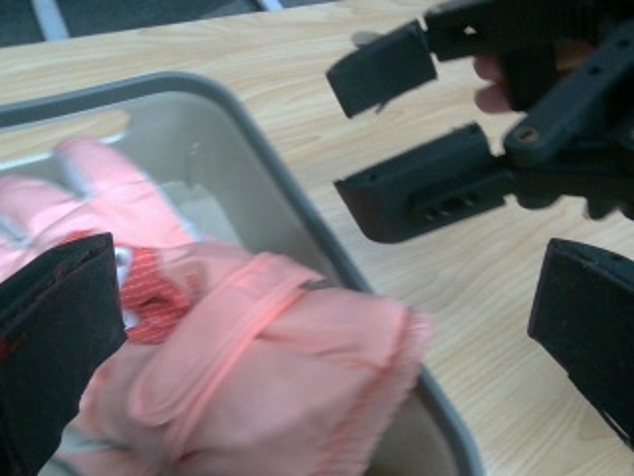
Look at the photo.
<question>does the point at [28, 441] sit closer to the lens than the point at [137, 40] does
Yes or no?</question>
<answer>yes</answer>
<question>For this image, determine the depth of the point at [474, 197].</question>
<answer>about 112 mm</answer>
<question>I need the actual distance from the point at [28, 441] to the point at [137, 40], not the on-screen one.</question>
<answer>about 421 mm</answer>
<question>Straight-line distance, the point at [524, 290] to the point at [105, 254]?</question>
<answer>about 318 mm</answer>
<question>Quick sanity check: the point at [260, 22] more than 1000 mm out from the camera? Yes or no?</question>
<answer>no</answer>
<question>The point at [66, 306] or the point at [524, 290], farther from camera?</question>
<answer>the point at [524, 290]</answer>
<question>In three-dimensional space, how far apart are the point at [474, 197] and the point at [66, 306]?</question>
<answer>about 95 mm</answer>
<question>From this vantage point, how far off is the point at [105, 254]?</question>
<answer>about 78 mm</answer>
